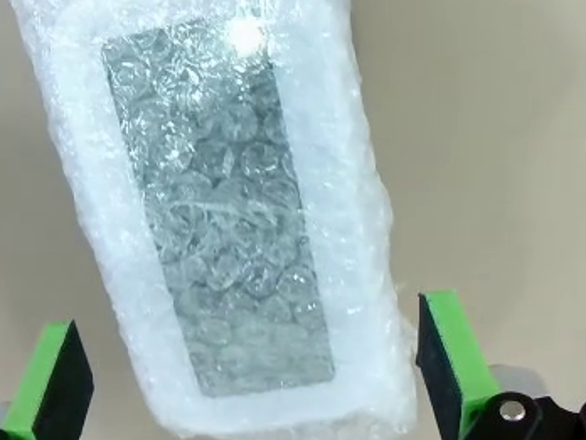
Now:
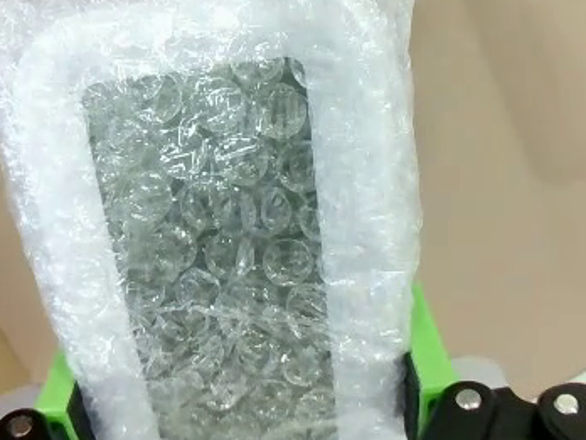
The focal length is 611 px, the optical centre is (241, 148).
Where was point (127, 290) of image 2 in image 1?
moved
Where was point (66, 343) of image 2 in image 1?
moved
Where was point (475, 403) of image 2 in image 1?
on the gripper
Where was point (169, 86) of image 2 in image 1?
moved
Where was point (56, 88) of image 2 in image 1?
moved
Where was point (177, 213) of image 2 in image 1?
moved
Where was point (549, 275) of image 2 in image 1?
out of view
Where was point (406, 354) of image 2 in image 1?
on the gripper
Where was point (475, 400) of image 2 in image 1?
on the gripper
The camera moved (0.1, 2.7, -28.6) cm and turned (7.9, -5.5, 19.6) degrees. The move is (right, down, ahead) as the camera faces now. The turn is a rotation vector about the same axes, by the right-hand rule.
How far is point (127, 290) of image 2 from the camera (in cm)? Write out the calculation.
Same point in image 1: it moved, so can't triangulate
Estimated depth ≈ 11.0 cm
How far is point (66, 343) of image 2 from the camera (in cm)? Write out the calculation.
Same point in image 1: it moved, so can't triangulate
Estimated depth ≈ 11.4 cm
